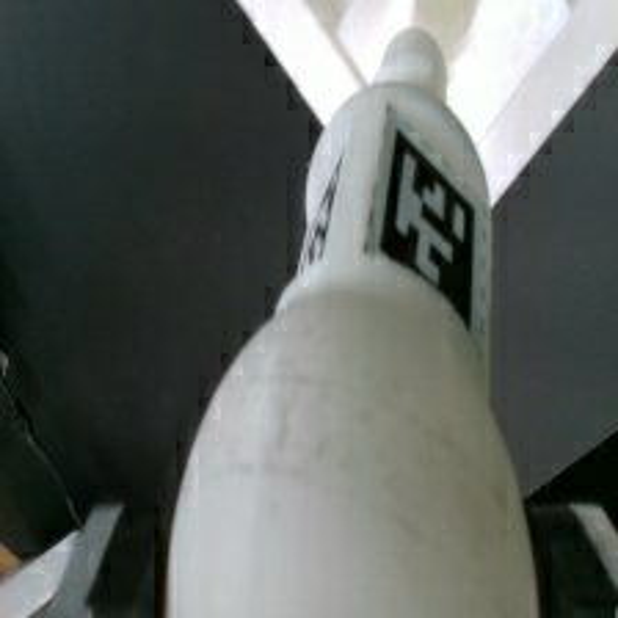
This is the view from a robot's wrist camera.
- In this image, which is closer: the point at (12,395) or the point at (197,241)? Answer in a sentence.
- Of the point at (197,241) and the point at (12,395), the one nearer the lens is the point at (197,241).
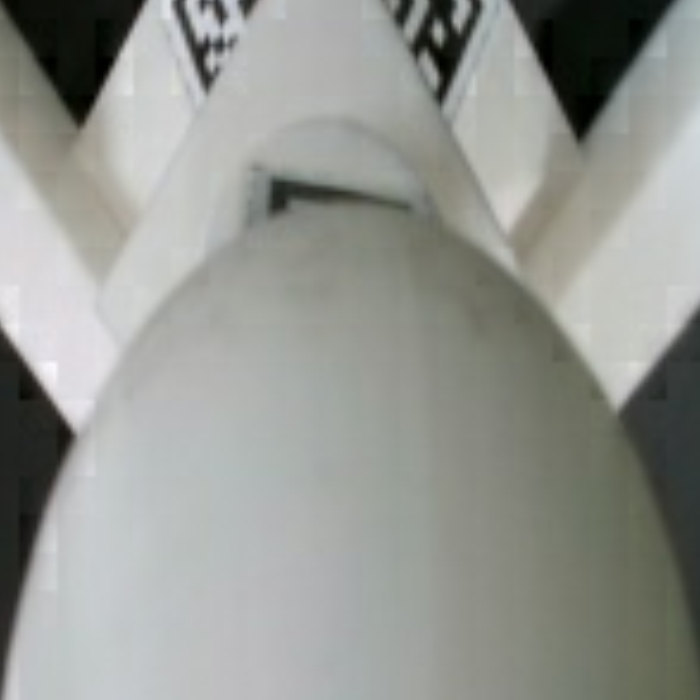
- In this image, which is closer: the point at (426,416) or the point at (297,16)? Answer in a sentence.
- Of the point at (297,16) and the point at (426,416), the one nearer the lens is the point at (426,416).
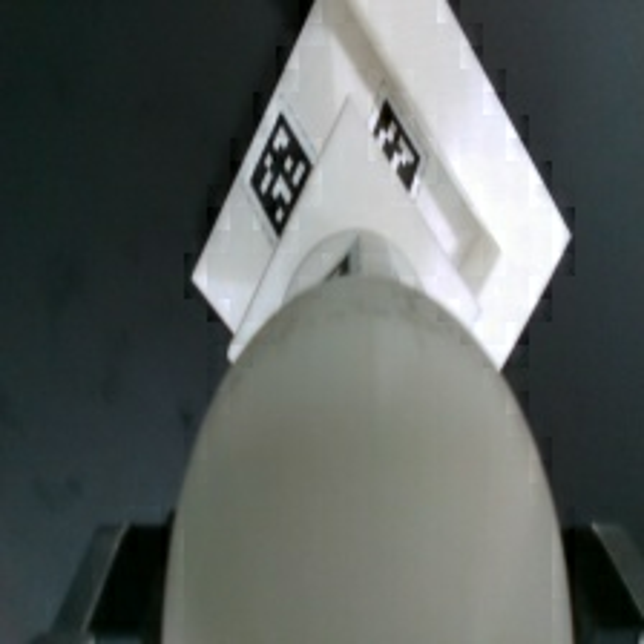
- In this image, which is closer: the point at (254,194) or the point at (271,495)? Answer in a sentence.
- Of the point at (271,495) and the point at (254,194), the one nearer the lens is the point at (271,495).
